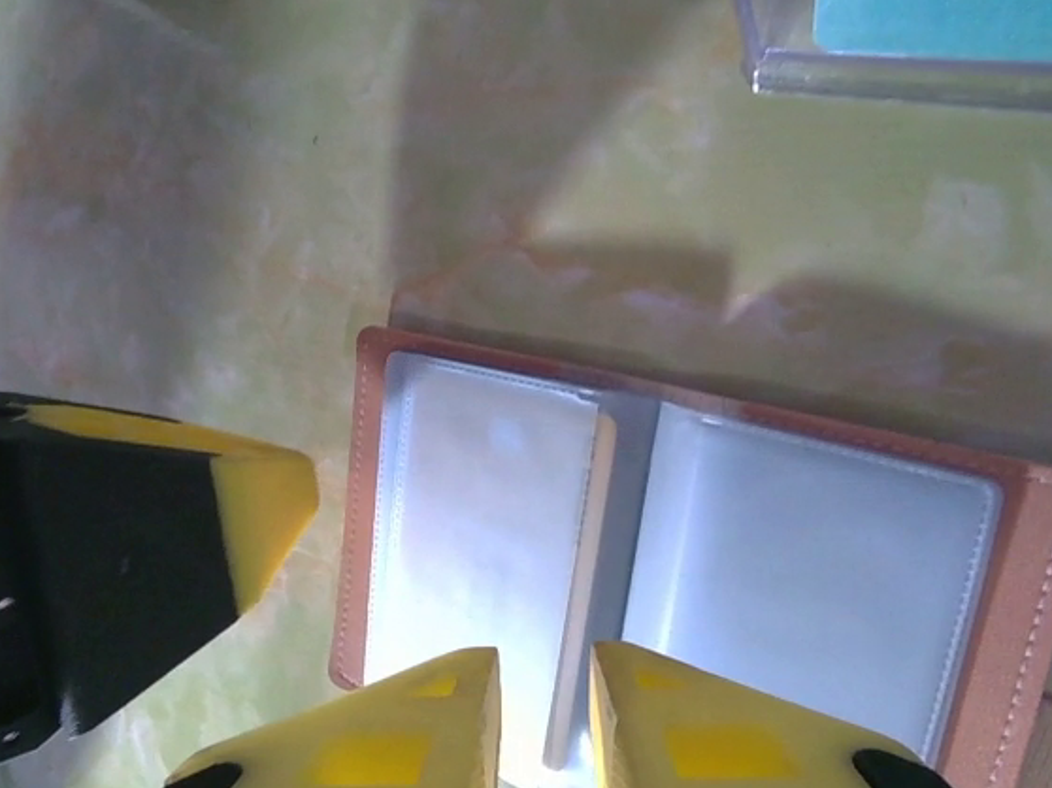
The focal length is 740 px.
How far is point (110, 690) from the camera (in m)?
0.14
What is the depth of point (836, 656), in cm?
13.4
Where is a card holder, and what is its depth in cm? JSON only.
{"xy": [807, 583], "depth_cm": 13.5}
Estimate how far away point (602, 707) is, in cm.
7.8
